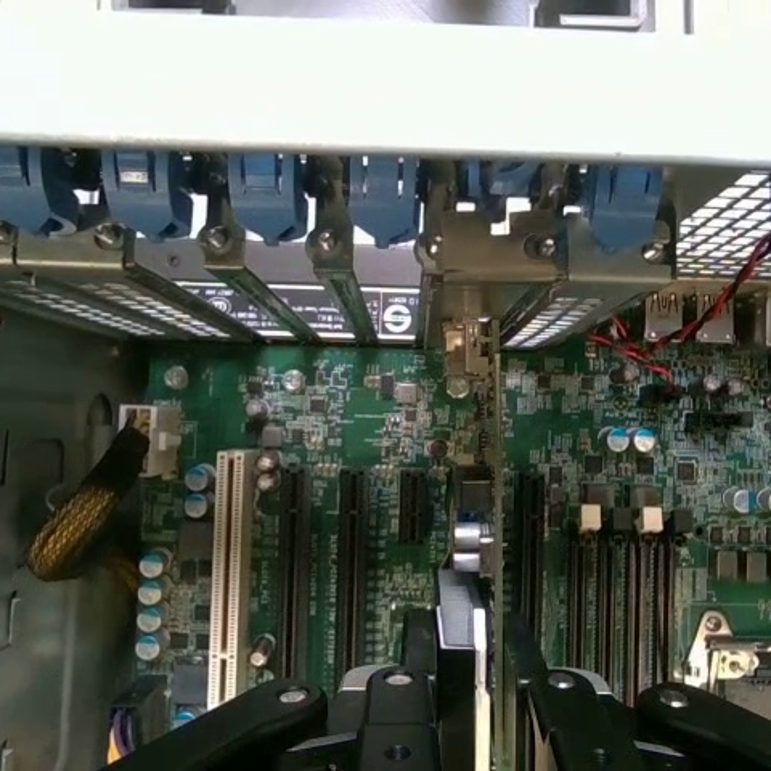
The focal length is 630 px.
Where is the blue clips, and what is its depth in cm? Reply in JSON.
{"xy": [386, 185], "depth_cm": 10.3}
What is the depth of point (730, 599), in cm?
22.3
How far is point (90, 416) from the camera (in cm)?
20.0
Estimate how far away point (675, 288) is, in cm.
20.6
